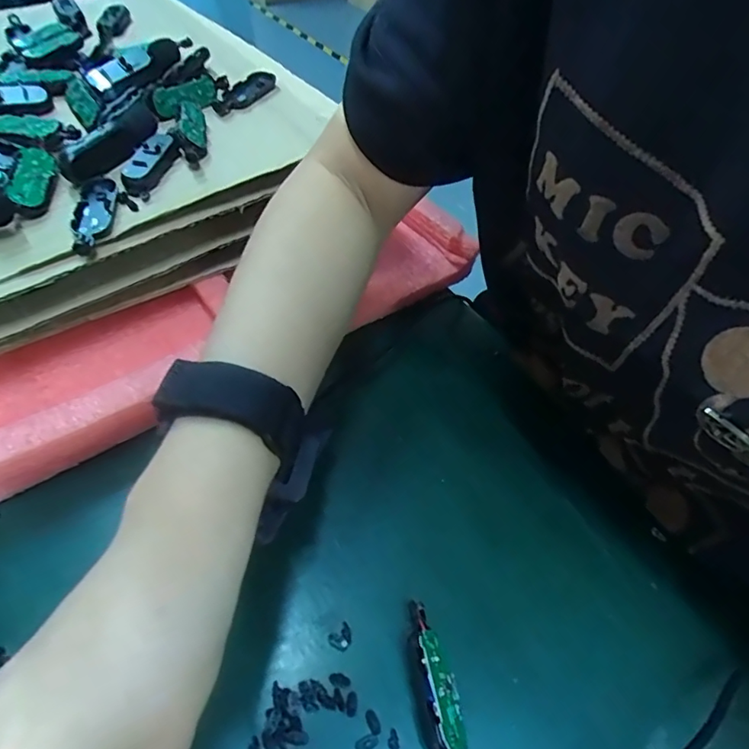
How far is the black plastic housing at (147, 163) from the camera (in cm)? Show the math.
Opposite edges: (172, 135), (127, 194)
Physical span ≈ 4.4 cm
Span in pixels = √((172 - 127)² + (194 - 135)²) = 74 px
Focal length ≈ 520 px
Depth = focal length · physical span / span in pixels = 520 · 4.4 / 74 = 30.9 cm
